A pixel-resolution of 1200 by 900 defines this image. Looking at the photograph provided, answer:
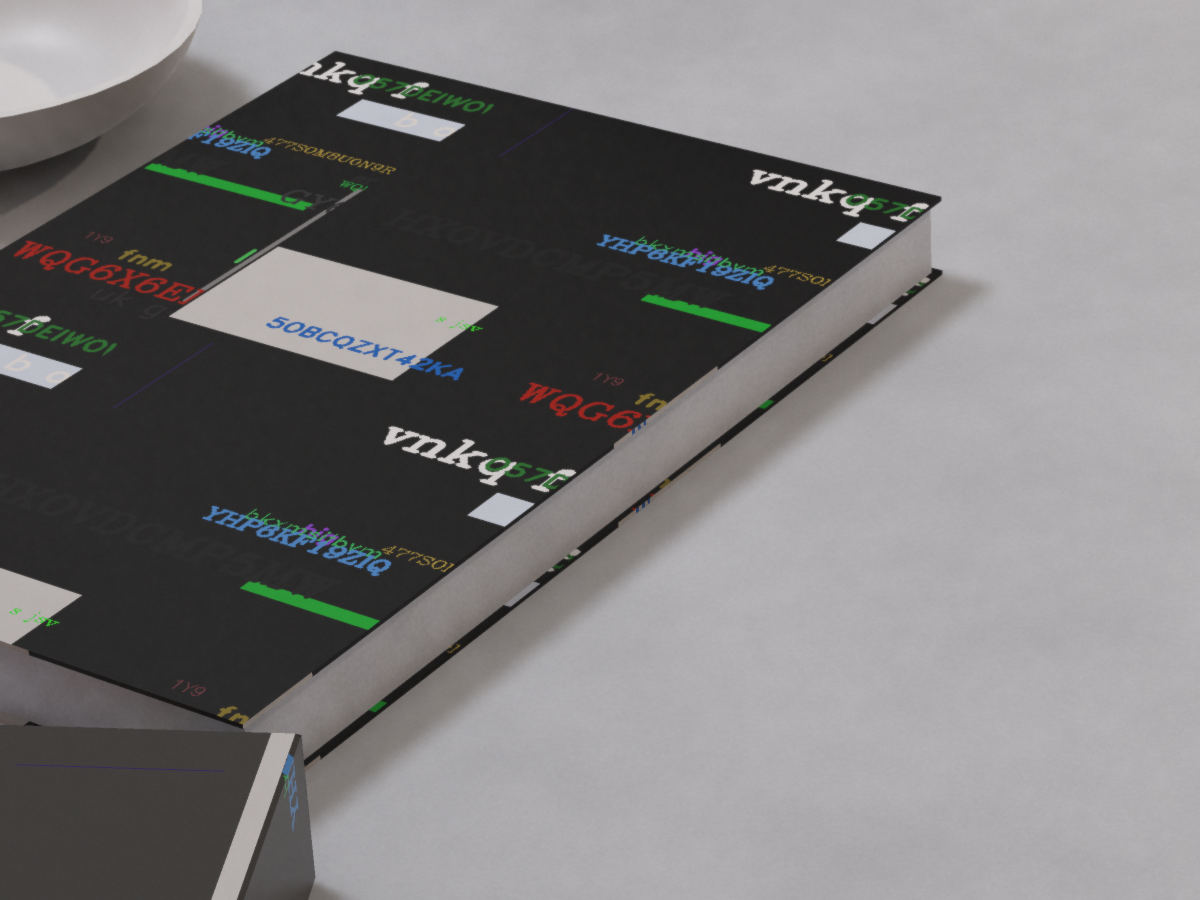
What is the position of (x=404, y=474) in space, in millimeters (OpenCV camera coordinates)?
(-37, 5, 823)

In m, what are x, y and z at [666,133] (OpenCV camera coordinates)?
(0.014, -0.069, 0.950)

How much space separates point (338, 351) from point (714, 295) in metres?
0.077

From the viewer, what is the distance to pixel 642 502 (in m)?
0.844

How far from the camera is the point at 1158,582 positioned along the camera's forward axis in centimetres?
81.0

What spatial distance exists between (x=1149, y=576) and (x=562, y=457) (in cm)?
11.2

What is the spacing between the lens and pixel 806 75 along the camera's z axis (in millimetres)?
1017

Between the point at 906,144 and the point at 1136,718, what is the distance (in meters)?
0.243

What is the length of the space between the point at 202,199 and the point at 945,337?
162mm

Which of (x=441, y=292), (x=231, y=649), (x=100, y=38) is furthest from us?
(x=100, y=38)

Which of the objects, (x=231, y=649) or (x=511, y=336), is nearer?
(x=231, y=649)

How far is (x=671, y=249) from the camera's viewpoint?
2.954 ft

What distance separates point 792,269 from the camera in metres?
0.890

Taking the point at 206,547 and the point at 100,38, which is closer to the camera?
the point at 206,547

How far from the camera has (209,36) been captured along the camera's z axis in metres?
1.055

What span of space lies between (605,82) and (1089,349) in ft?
0.571

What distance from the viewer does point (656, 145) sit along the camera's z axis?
945 millimetres

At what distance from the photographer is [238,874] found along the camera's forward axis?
68.8 cm

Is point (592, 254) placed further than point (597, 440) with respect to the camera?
Yes

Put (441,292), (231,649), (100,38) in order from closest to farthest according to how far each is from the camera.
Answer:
(231,649), (441,292), (100,38)

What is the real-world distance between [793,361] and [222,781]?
21.1cm

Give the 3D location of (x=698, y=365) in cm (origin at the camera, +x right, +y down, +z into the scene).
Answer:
(1.9, -1.7, 85.5)

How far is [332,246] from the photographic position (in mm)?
910
